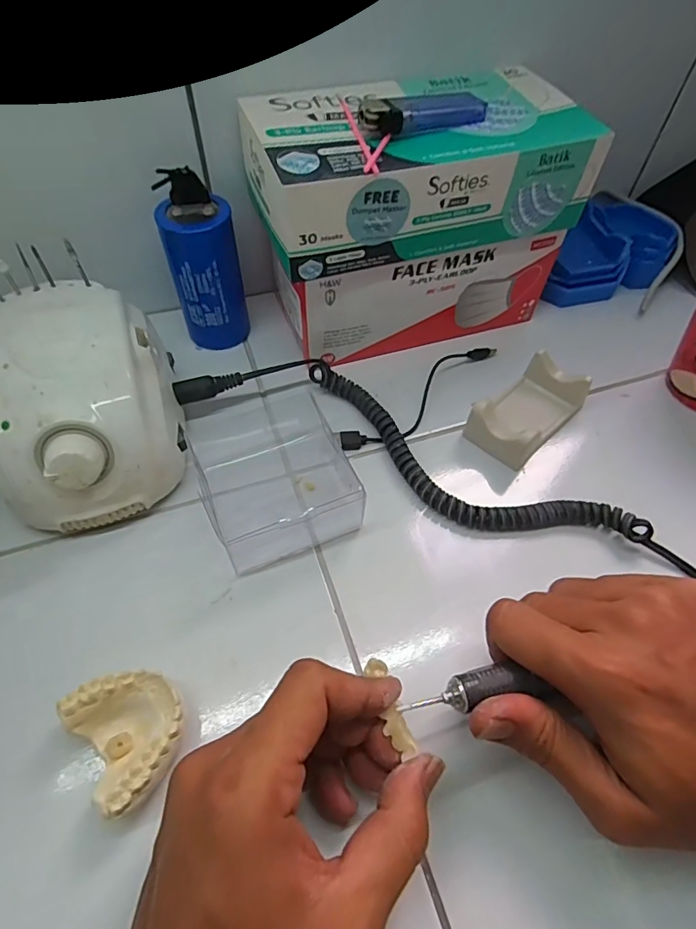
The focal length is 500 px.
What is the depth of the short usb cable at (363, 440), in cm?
36.5
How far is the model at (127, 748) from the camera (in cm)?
23.0
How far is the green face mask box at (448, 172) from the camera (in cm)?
32.6
